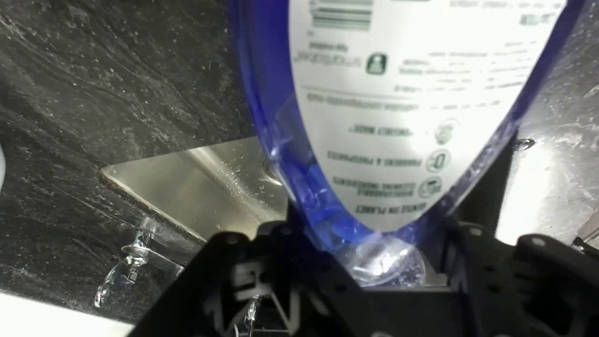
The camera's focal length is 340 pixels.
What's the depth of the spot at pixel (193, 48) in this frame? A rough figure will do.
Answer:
The camera is 21 centimeters from the spot at pixel (193, 48).
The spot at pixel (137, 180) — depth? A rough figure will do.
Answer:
38 centimeters or so.
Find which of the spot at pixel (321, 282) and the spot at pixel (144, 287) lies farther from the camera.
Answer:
It's the spot at pixel (144, 287).
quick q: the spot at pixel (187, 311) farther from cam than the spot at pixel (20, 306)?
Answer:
no
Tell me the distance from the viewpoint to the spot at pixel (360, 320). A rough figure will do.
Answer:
Roughly 7 centimeters from the viewpoint.
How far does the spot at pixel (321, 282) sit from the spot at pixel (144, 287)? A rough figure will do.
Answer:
About 56 centimeters.
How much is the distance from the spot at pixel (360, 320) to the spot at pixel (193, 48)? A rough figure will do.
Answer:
roughly 19 centimeters
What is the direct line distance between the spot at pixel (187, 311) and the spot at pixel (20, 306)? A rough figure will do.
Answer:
Looks like 45 centimeters.
